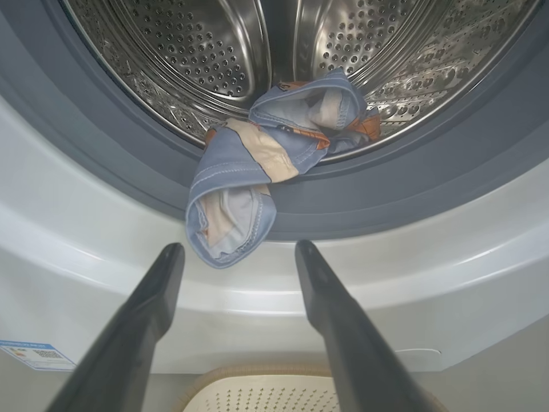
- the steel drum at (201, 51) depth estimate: 42.7 centimetres
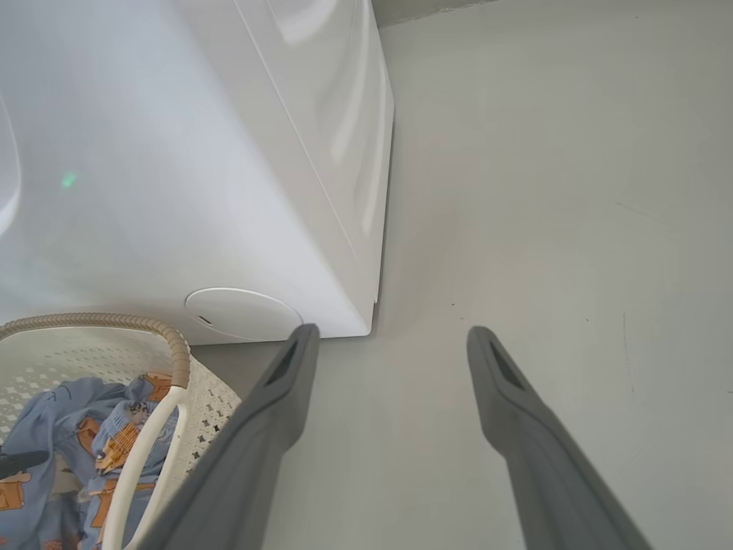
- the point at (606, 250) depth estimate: 37.5 centimetres
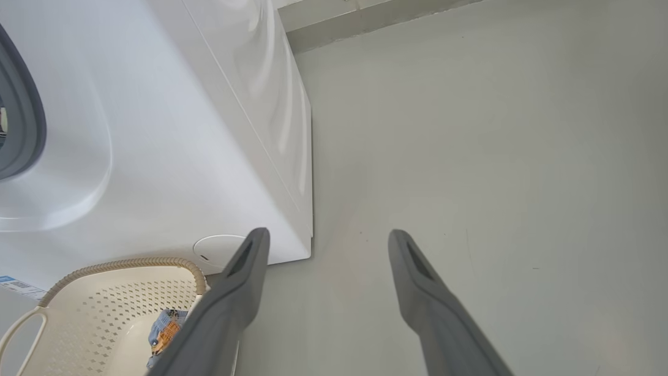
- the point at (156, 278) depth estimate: 43.4 centimetres
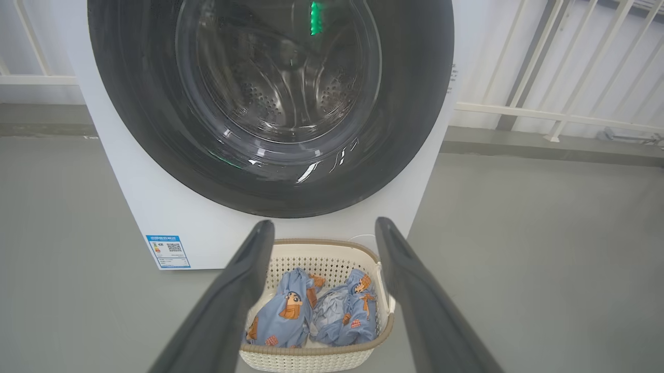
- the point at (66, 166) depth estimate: 91.7 centimetres
